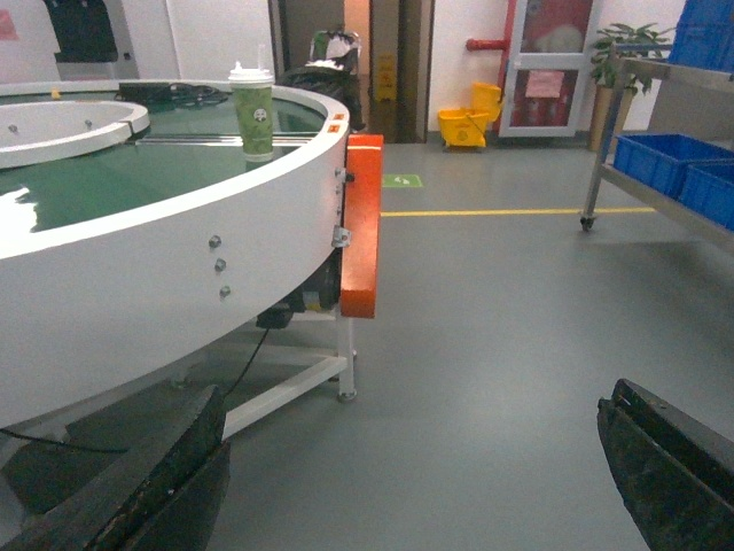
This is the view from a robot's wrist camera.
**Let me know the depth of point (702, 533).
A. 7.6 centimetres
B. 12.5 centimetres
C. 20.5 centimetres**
A

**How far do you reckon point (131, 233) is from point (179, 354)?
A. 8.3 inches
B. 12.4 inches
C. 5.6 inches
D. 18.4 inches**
A

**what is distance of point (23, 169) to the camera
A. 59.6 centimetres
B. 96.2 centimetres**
B

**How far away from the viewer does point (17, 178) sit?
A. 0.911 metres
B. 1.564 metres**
A

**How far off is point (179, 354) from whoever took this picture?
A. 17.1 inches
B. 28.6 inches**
B

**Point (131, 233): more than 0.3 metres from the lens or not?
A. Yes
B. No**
A

